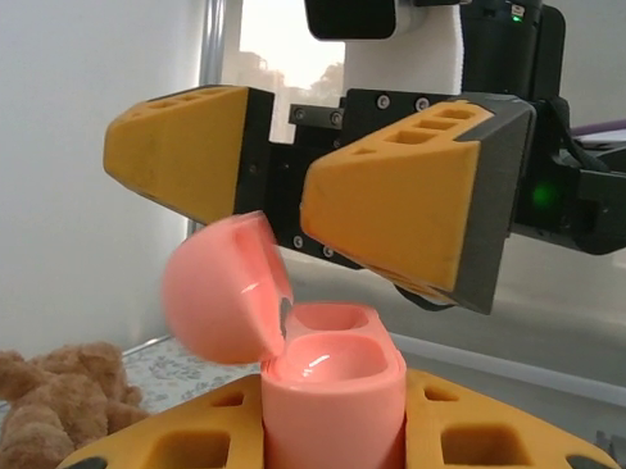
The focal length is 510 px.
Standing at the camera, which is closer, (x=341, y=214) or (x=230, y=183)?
(x=341, y=214)

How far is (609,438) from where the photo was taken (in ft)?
2.401

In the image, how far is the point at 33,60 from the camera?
26.92 inches

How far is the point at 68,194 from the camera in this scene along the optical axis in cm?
76.9

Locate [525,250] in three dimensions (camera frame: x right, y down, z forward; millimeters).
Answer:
(340, 25, 800)

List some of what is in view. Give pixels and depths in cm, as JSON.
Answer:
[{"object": "pink charging case", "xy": [330, 405], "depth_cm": 6.5}, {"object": "lid", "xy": [217, 290], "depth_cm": 7.1}]

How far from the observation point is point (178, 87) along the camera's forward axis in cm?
92.8

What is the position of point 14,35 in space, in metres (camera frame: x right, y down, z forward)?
(-0.392, -0.262, 0.655)

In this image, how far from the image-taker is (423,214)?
10.7 cm

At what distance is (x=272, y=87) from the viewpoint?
0.941 m

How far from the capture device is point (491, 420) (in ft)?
0.239

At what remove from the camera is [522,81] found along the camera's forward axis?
23.3 cm

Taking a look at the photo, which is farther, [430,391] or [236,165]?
[236,165]

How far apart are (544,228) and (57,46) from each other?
2.344 ft

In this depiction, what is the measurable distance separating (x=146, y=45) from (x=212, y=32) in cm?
14.5

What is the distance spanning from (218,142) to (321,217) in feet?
0.319

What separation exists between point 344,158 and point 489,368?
81.5cm

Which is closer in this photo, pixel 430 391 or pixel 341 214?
pixel 430 391
